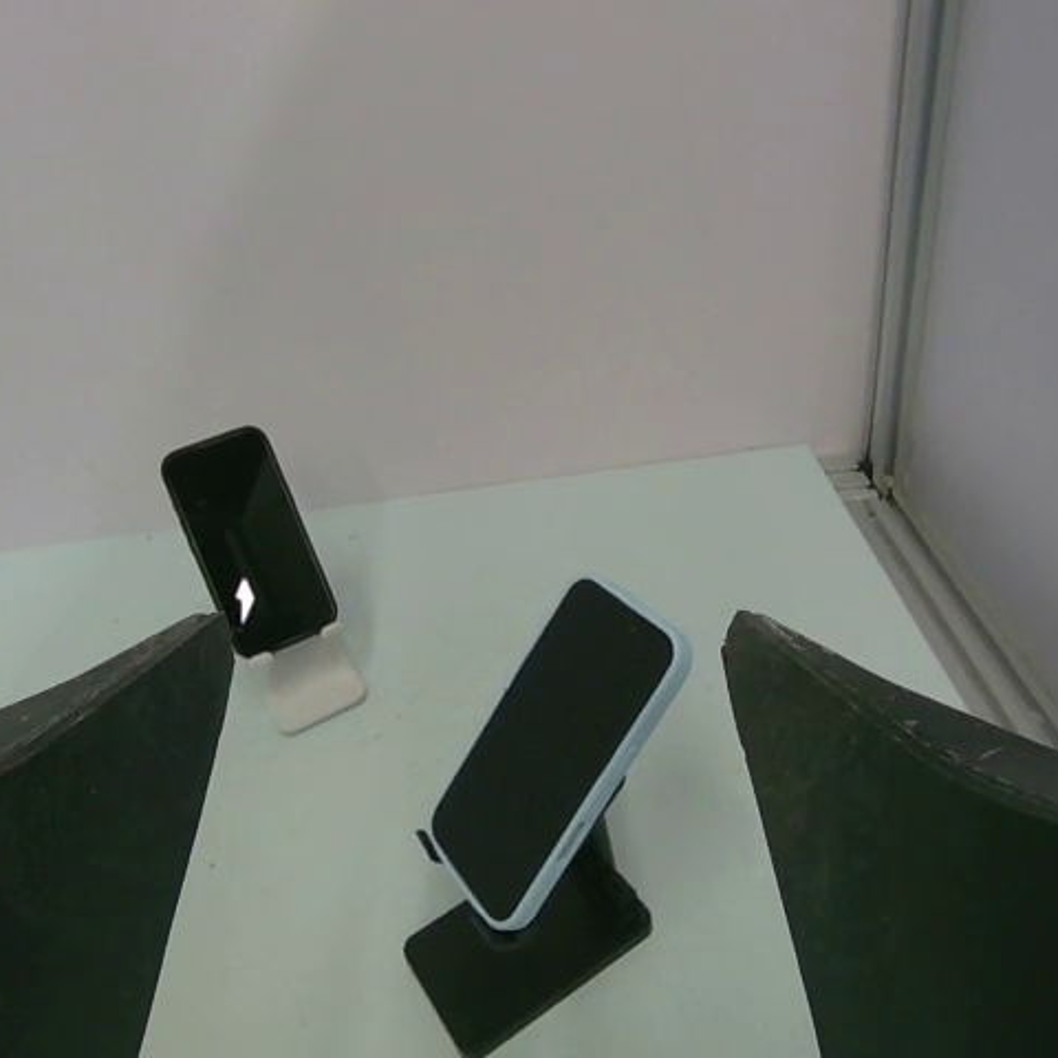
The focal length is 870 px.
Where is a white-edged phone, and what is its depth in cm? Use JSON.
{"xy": [607, 666], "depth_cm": 35.9}
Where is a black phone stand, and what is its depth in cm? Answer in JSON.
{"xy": [488, 981], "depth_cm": 41.6}
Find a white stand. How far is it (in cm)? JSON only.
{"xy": [311, 677], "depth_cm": 62.2}
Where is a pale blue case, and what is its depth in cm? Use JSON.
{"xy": [675, 677], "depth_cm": 33.6}
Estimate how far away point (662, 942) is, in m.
0.42
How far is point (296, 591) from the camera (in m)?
0.58
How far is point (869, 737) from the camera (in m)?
0.09
